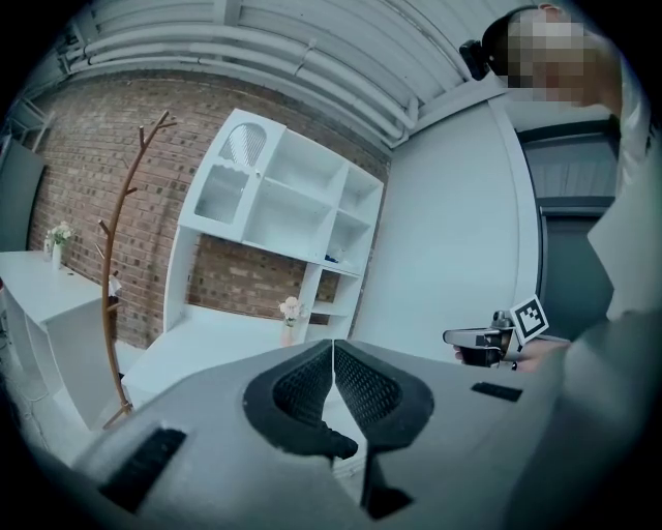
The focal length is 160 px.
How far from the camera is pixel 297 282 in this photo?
42.73 inches

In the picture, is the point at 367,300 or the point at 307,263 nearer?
the point at 307,263

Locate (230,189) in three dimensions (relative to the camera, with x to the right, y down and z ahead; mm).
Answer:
(-442, -333, 584)

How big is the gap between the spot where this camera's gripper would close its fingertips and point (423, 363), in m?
0.06

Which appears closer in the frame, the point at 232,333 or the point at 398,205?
the point at 232,333

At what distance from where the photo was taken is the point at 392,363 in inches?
2.84

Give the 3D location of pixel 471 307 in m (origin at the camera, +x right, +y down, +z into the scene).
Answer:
(0.723, 0.221, 0.626)

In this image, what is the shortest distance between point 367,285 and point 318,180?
3.073ft

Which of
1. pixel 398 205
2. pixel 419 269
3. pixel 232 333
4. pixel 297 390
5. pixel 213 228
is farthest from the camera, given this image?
pixel 398 205

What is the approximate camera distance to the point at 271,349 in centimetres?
74.5

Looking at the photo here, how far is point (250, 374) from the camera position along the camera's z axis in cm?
6.1

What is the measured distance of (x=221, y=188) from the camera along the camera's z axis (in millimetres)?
567

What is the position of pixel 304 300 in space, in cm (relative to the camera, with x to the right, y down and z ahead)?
(-15.0, 21.1, 90.1)

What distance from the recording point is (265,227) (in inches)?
34.98

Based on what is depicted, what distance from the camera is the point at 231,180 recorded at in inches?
22.83

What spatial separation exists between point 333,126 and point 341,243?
3.517 ft

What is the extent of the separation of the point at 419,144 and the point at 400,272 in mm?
1246

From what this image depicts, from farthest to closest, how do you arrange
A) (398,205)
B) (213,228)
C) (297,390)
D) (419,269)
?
(398,205)
(419,269)
(213,228)
(297,390)

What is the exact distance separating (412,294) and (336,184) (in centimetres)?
85.3

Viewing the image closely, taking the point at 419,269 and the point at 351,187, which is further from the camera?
the point at 351,187

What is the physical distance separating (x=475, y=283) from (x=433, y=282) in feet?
0.80

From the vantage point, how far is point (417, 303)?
2.981 feet

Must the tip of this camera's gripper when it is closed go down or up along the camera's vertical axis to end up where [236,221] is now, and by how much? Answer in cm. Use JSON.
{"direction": "up", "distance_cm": 24.4}

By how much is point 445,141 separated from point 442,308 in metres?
1.31

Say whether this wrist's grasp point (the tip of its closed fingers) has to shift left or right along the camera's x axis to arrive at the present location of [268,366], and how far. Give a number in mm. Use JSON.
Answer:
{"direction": "left", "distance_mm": 40}

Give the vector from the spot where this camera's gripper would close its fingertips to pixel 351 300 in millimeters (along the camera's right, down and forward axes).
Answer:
(124, 171, 852)

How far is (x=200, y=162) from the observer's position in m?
0.72
